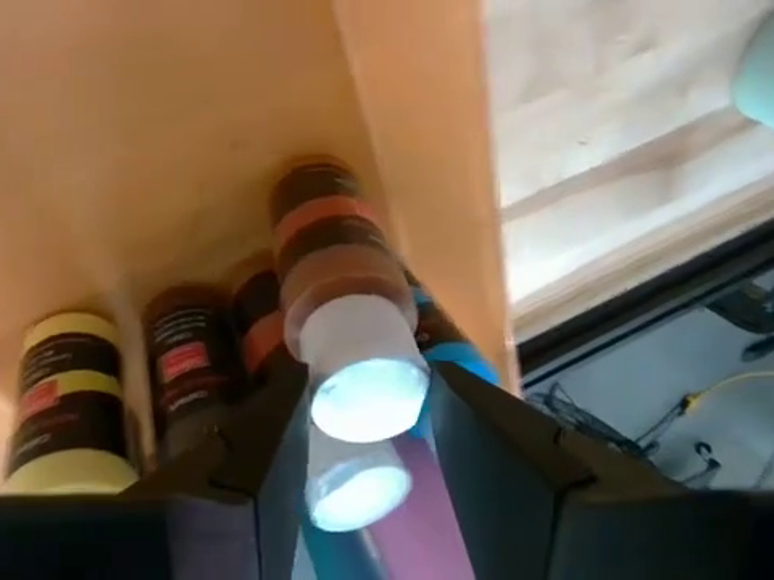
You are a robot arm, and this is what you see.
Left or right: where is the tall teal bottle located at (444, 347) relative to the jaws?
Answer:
Right!
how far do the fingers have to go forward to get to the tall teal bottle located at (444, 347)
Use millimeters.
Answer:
52 millimeters.
